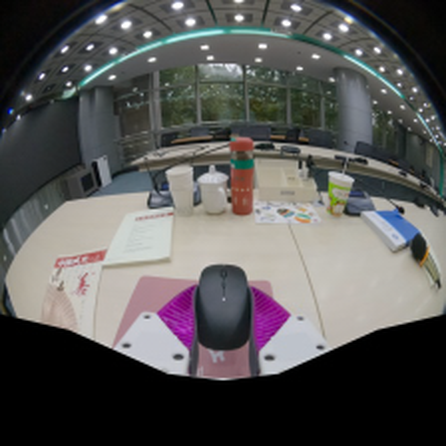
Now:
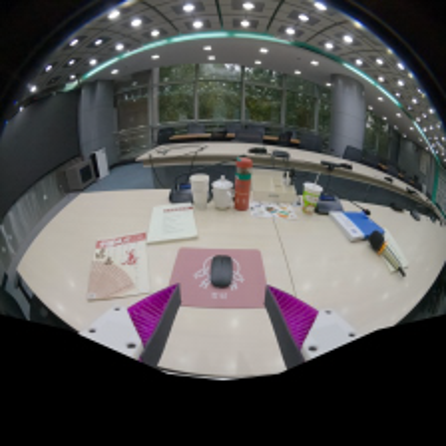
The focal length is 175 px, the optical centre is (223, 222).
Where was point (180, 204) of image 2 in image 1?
[159, 209]
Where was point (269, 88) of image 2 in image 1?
[273, 89]
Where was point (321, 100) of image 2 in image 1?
[326, 98]
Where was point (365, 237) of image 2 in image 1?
[406, 245]
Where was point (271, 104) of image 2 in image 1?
[276, 106]
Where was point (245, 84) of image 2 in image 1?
[248, 85]
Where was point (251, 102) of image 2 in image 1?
[256, 105]
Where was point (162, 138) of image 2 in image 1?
[165, 142]
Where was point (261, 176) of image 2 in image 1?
[269, 167]
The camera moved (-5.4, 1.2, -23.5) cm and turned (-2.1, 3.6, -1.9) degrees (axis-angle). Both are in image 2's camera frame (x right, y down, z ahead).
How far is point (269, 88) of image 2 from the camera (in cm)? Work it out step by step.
Match in image 1: (273, 89)
Lens distortion: too large to triangulate
Estimated depth: about 404.6 cm
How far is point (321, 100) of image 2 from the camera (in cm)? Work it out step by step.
Match in image 1: (326, 98)
Lens distortion: too large to triangulate
Estimated depth: about 409.6 cm
